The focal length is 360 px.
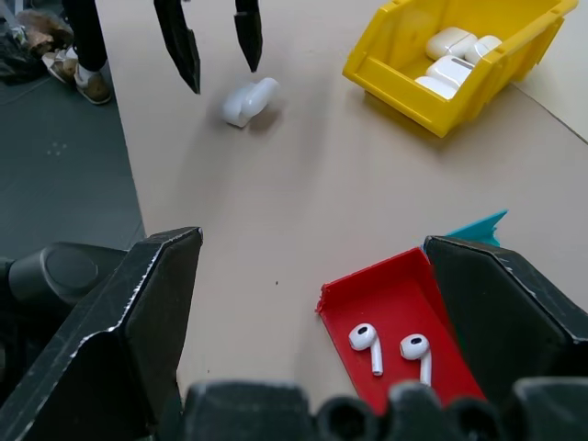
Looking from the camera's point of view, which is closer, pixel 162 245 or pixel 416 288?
pixel 162 245

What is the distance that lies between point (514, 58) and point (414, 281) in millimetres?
218

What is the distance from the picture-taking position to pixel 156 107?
0.36 meters

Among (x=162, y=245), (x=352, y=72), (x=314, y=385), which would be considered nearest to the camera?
(x=162, y=245)

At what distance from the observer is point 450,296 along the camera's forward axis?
0.293 feet

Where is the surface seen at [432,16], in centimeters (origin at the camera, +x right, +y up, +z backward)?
(14.2, 20.1, -35.8)

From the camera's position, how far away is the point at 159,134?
0.34 metres

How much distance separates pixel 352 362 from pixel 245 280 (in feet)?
0.29

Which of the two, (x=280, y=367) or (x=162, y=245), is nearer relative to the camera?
(x=162, y=245)

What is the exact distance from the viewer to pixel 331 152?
317 mm

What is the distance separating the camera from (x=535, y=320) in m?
0.06

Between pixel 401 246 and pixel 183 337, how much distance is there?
20.9 centimetres

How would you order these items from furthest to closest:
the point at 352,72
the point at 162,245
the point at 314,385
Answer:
1. the point at 352,72
2. the point at 314,385
3. the point at 162,245

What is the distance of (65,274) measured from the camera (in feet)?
1.26

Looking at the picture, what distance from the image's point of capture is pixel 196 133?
33.8cm

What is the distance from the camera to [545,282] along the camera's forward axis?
0.217 feet

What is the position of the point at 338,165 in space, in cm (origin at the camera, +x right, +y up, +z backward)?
(4.2, 4.5, -30.9)

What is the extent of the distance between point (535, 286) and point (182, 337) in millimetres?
72

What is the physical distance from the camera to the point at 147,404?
6.3cm

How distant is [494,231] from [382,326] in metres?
0.12

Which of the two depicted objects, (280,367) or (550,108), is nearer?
(280,367)

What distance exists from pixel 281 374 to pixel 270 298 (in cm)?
4.9

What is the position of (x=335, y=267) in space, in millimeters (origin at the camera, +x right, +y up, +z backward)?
(32, -34, -254)
